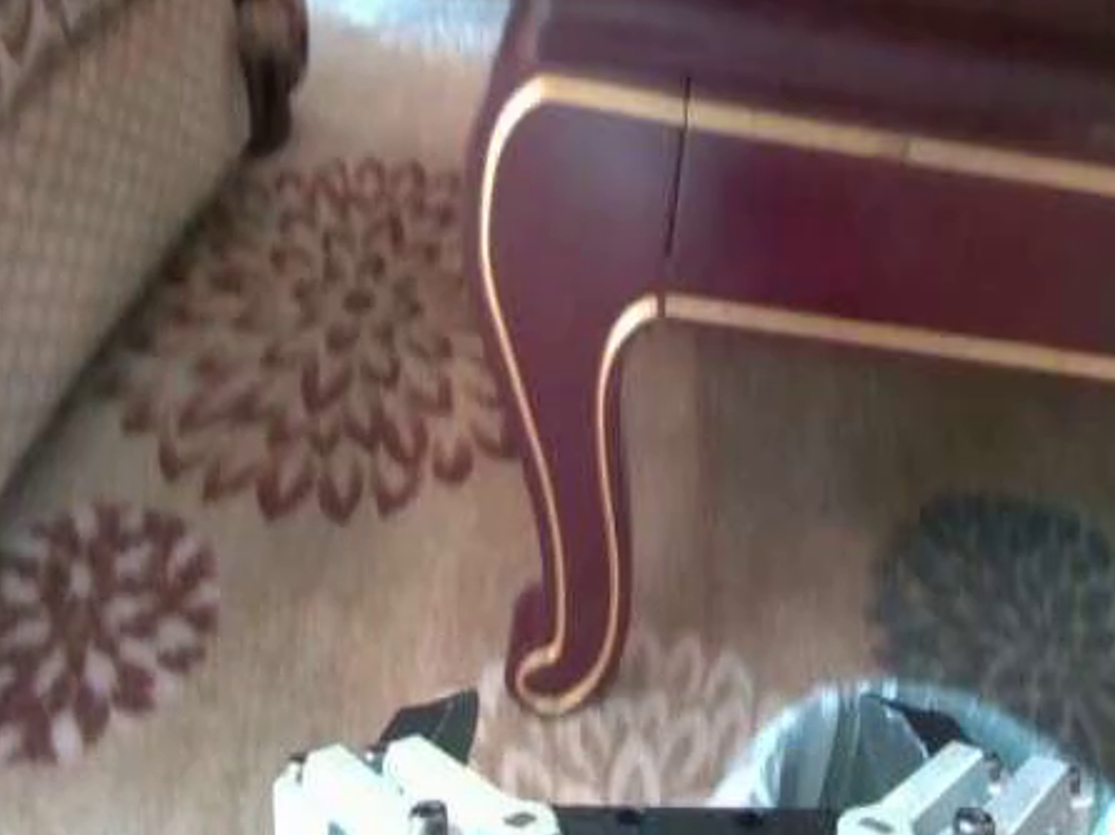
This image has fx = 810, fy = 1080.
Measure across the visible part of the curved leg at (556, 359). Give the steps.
Actual size ≈ 41.8 cm
Opposite edges: (519, 698), (584, 104)
Size in pixels = √((584 − 519)² + (698 − 104)²) = 598 px
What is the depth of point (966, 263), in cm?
49.6
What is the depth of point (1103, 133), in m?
0.450
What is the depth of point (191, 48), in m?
0.912
